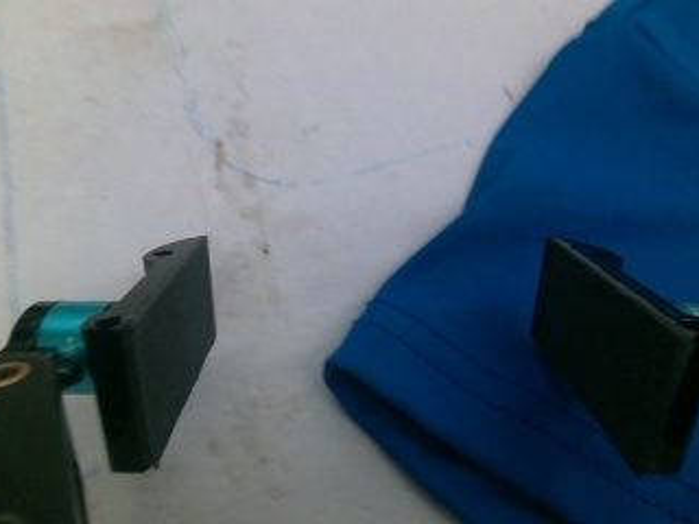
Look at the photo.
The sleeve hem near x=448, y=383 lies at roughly 102 millimeters from the camera.
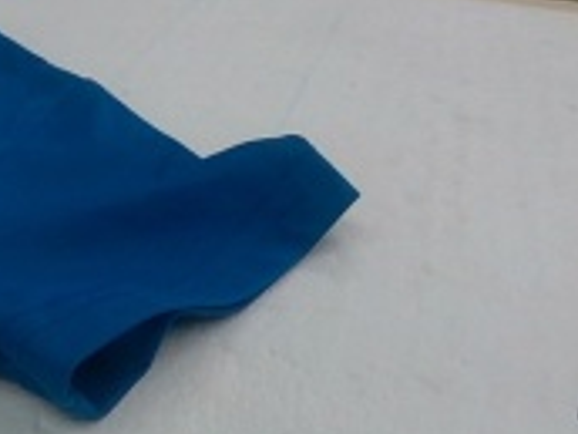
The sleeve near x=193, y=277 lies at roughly 194 millimeters from the camera.
